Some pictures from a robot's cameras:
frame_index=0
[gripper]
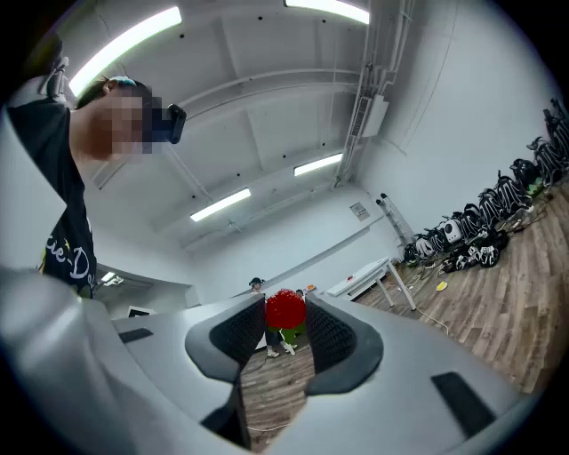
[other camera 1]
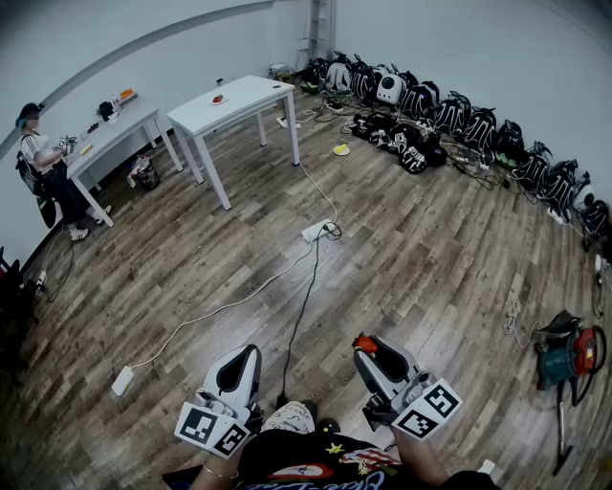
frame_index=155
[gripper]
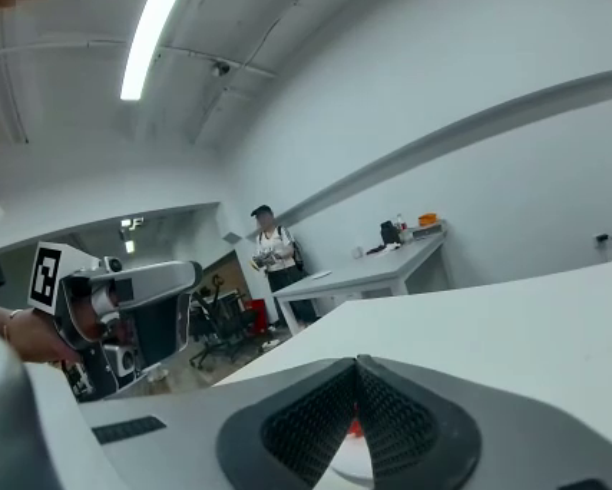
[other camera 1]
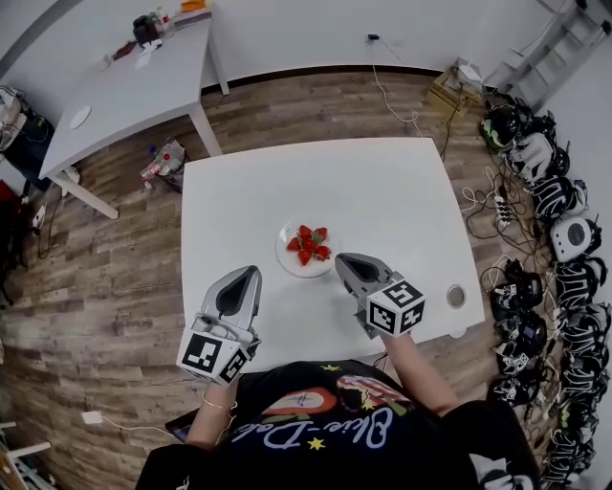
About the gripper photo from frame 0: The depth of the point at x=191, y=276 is 3.0 m.
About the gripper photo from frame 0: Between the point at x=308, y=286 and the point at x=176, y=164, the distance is 3.6 m.
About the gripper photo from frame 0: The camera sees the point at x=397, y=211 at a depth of 3.1 m.
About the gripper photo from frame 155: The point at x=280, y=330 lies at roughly 2.9 m from the camera.
